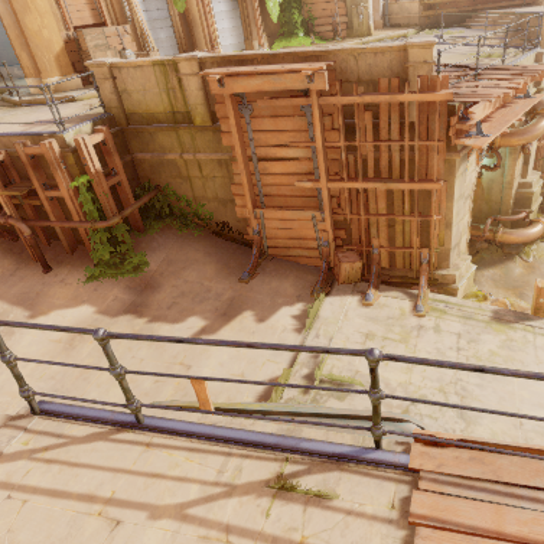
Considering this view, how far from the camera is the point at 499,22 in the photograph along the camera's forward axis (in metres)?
19.5

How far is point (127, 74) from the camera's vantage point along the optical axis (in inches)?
477

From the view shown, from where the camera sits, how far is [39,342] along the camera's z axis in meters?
10.7

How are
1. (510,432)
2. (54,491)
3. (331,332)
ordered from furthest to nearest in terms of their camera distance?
(331,332)
(510,432)
(54,491)

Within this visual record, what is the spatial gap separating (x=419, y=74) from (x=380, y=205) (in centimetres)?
298

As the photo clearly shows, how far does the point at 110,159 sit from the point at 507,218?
1243 centimetres

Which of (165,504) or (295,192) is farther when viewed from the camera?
(295,192)

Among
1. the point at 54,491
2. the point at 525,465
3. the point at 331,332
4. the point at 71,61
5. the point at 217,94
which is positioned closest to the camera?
the point at 525,465

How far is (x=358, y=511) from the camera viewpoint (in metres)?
2.94

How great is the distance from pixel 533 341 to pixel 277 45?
16.2 meters

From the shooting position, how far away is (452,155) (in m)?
9.88

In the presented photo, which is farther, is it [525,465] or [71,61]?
[71,61]

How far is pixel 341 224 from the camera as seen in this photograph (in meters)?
11.9

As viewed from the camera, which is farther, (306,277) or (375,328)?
(306,277)

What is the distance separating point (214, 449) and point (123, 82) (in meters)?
10.9

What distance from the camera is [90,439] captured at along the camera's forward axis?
13.2 ft

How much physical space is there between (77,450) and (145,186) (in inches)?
403

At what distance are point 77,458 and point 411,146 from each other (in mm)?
9014

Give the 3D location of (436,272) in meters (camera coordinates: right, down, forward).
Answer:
(4.25, 0.01, 11.36)

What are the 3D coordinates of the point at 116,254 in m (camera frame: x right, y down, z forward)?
(-3.78, -0.37, 12.43)

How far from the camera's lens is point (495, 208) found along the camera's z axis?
15.7m

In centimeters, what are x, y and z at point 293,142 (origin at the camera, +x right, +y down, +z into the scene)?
(59, -298, 1106)

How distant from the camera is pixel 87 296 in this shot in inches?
461
